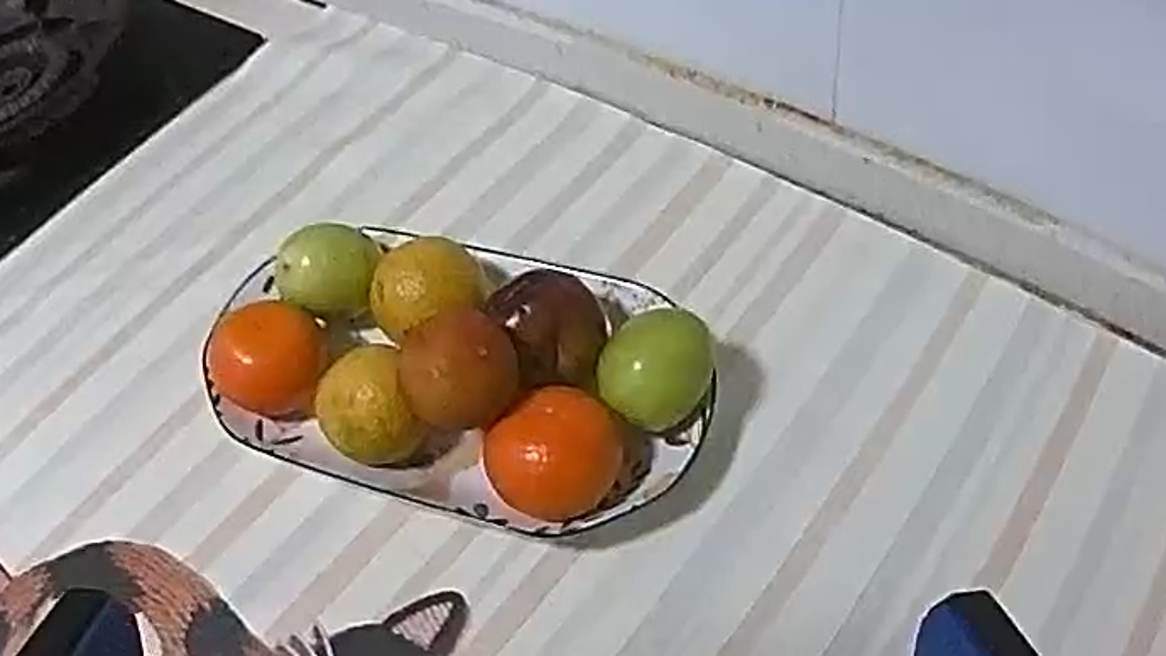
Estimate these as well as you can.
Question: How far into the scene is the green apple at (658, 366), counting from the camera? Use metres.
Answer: 0.486 m

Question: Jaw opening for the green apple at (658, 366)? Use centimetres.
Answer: 5.8 cm

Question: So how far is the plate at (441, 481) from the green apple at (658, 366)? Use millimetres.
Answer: 123 mm

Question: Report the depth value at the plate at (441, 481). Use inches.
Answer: 20.3 in

